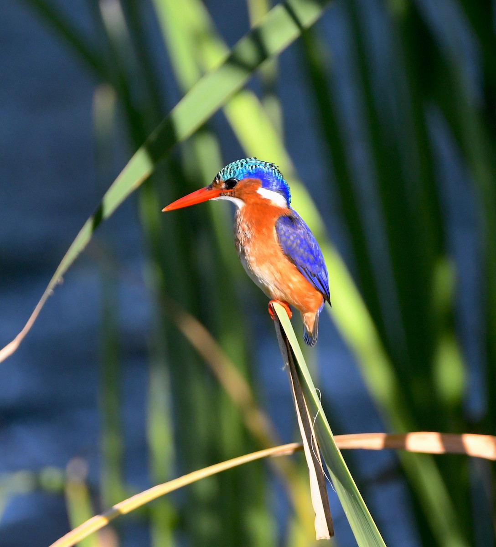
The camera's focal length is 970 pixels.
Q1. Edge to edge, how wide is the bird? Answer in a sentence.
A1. The span of the bird from edge to edge is 3.8 centimeters.

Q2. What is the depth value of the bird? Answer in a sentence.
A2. The distance between the lens and the bird is 50.2 centimeters.

